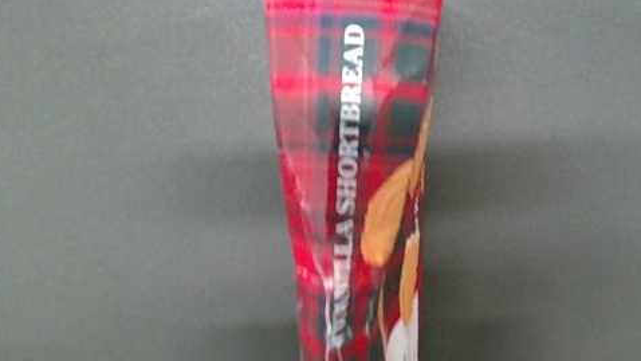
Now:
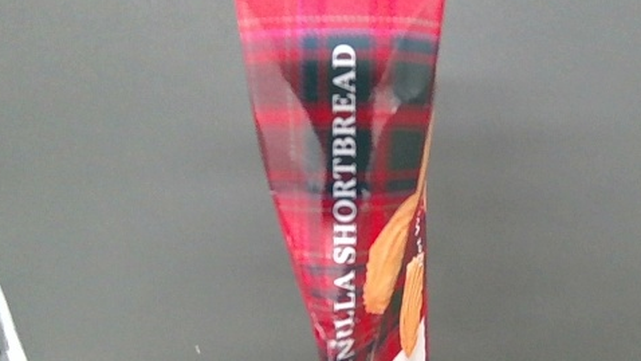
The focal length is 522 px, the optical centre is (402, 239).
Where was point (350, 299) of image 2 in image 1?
moved
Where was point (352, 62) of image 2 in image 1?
moved
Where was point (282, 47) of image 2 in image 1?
moved
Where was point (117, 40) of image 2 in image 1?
[99, 310]
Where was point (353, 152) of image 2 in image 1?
moved
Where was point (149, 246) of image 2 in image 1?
out of view
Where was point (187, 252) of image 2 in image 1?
out of view
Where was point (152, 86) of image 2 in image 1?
out of view
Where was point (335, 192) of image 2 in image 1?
moved
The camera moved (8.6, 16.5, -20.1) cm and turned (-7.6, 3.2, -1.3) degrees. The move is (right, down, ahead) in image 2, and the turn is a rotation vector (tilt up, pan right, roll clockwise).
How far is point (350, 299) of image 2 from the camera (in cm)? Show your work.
Same point in image 1: it moved, so can't triangulate
Estimated depth: about 10.3 cm
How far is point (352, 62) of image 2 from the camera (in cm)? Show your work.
Same point in image 1: it moved, so can't triangulate
Estimated depth: about 9.0 cm
